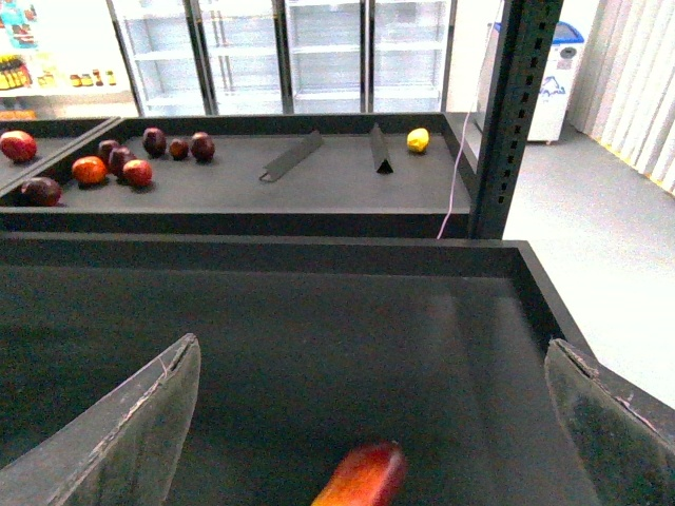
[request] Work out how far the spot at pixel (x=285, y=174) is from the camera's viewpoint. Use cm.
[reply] about 120.9 cm
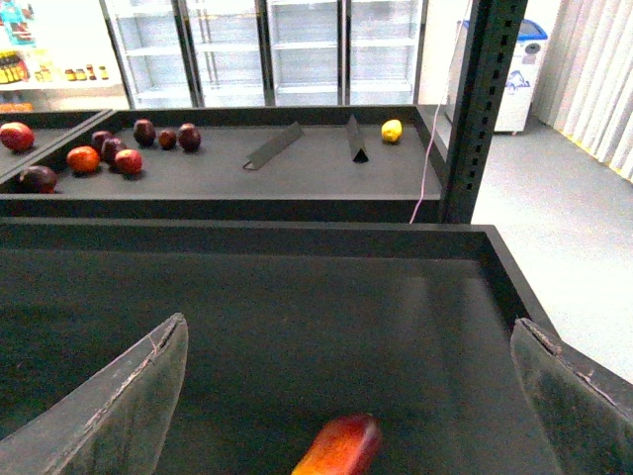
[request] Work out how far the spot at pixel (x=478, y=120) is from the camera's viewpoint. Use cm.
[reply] about 67.9 cm
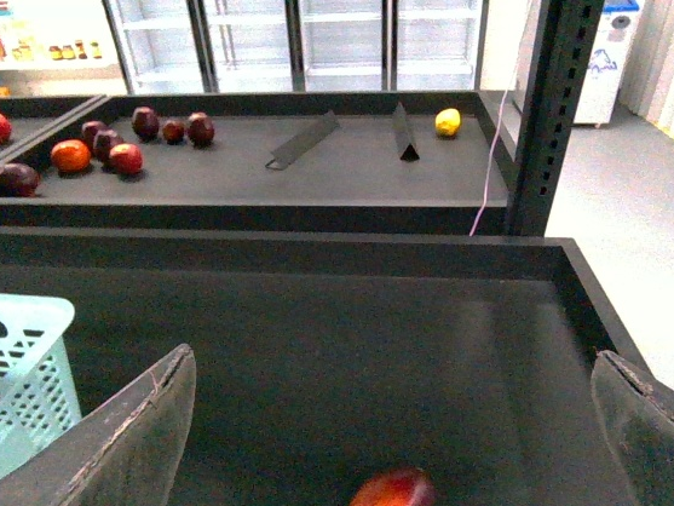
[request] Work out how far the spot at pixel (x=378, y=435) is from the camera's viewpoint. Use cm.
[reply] about 54.7 cm
